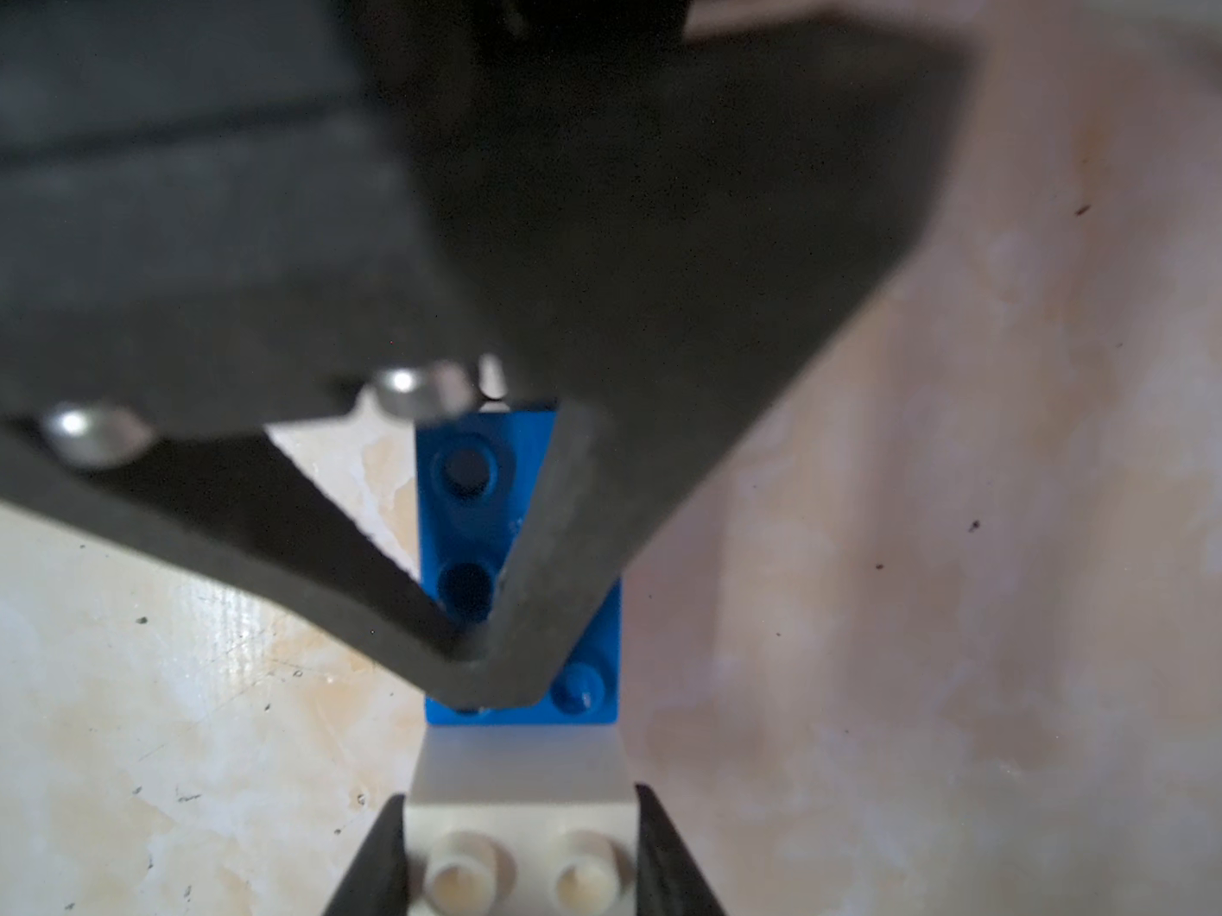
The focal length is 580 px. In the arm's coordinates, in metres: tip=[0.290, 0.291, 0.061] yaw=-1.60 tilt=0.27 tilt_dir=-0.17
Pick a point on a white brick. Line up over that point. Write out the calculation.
White brick: pixel (517, 893)
Where the gripper would land: (528, 829)
Gap right in the image ~ -0.002 m
Gap up in the image ~ 0.004 m
Image right, in the arm's axes = (cos(yaw), sin(yaw)) = (cos(-1.60), sin(-1.60)) = (-0.029, -1.000)
Image up, in the arm's axes = (-sin(yaw), cos(yaw)) = (1.000, -0.029)
Move = gap right * image right + gap up * image up = -0.002 * (-0.029, -1.000) + 0.004 * (1.000, -0.029) = (0.004, 0.002) m
Target = tip + move = (0.290, 0.291) + (0.004, 0.002) = (0.294, 0.293) m
Length of the move = sqrt(0.004**2 + 0.002**2) = 0.004 m
Lined up already (within 0.02 m)? 0.004 < 0.02, so yes
